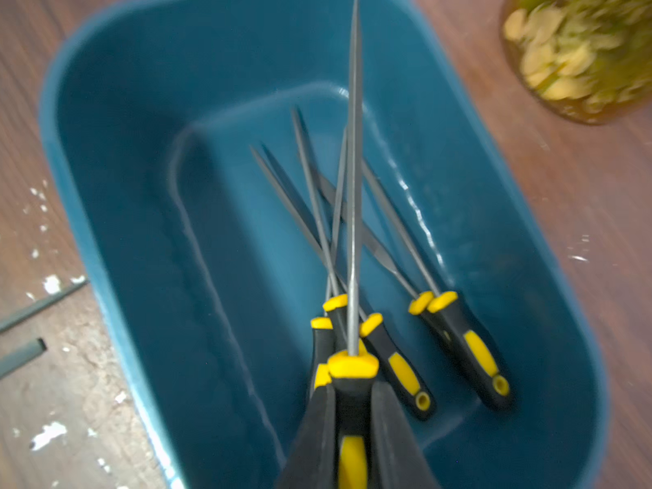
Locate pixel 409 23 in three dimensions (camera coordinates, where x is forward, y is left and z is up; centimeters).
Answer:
(13.1, -4.1, 10.0)

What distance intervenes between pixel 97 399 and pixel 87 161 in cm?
11.2

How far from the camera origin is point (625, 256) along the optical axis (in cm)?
21.1

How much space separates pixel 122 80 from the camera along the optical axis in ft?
0.412

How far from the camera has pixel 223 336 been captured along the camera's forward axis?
155mm

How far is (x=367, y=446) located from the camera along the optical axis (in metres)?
0.071

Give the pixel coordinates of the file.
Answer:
[354, 211]

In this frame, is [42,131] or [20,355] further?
[20,355]

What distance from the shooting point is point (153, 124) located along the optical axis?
149mm

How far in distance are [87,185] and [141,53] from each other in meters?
0.061

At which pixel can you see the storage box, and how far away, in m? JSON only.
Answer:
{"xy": [106, 237], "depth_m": 0.104}

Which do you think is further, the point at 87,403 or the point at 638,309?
the point at 638,309

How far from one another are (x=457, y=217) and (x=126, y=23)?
0.563 ft

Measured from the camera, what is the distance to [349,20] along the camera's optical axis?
14.7 centimetres

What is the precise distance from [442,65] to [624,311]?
22.7 centimetres

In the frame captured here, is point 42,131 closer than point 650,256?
Yes

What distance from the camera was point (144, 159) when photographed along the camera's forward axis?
0.498 ft

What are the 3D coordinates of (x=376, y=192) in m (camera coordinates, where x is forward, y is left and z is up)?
(0.177, -0.034, 0.032)

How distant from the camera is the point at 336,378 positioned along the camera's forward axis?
83 mm
